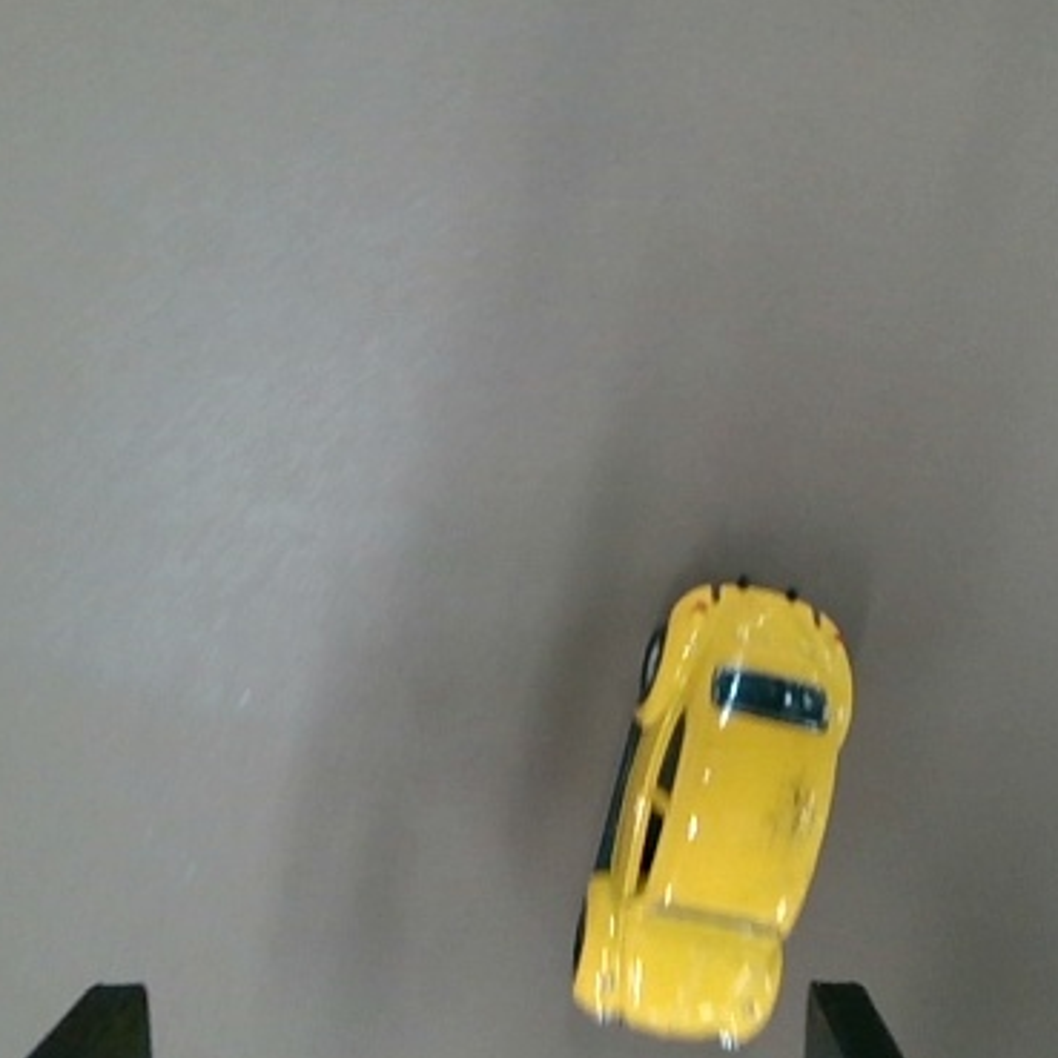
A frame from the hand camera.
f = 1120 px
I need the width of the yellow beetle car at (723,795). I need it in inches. 1.8
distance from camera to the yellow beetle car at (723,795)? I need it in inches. 9.2
